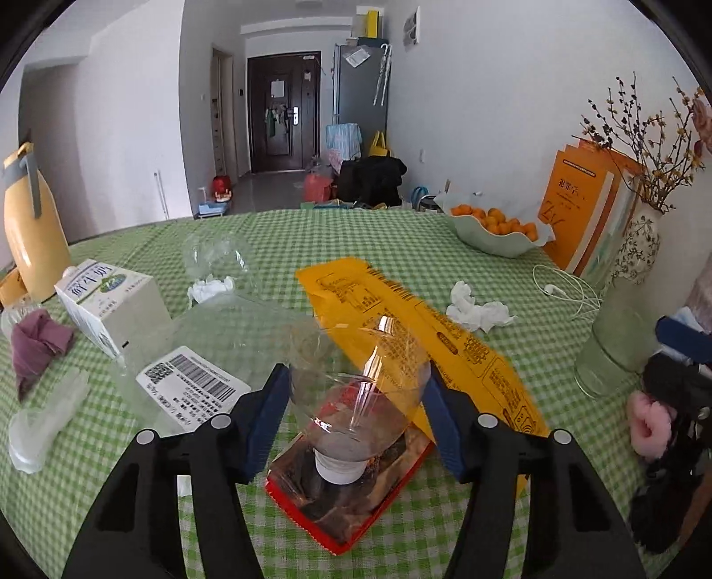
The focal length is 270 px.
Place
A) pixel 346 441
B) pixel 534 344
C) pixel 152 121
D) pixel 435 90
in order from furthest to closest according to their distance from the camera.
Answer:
pixel 152 121 > pixel 435 90 > pixel 534 344 > pixel 346 441

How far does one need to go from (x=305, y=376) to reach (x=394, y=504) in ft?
0.35

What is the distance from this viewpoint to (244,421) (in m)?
0.08

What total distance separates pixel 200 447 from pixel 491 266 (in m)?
0.41

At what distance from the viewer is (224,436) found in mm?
68

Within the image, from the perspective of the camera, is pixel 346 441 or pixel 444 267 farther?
pixel 444 267

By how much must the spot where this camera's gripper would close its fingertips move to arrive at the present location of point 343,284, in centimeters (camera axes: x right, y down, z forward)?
(-0.5, -4.3, 3.0)

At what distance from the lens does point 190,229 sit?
0.45 m

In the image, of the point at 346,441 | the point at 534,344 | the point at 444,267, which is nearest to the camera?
the point at 346,441

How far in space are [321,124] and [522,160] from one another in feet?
13.46

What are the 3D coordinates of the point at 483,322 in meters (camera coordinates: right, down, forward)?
(0.128, 0.023, 0.245)

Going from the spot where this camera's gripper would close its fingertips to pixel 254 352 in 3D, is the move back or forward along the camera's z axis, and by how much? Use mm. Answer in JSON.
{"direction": "forward", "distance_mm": 96}

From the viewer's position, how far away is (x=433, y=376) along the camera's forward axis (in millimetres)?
105

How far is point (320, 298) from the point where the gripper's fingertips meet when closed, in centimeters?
4.3

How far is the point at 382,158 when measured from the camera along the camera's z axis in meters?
1.60

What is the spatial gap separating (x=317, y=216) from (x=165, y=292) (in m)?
0.30

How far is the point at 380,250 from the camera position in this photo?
15.19 inches

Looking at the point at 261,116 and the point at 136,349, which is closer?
the point at 136,349

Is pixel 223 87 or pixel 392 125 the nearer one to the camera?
pixel 392 125

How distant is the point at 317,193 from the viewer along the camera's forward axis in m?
2.29

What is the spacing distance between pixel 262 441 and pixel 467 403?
7.1cm

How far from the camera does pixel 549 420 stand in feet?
0.56

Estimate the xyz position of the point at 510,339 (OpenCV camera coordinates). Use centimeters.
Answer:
(16.5, 4.2, 25.1)

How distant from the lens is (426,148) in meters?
1.44

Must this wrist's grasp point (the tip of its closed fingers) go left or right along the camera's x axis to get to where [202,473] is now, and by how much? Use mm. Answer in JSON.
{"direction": "left", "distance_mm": 38}

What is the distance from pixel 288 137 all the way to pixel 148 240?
171.67 inches

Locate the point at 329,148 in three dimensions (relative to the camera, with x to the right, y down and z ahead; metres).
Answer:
(-0.221, -1.426, 2.320)
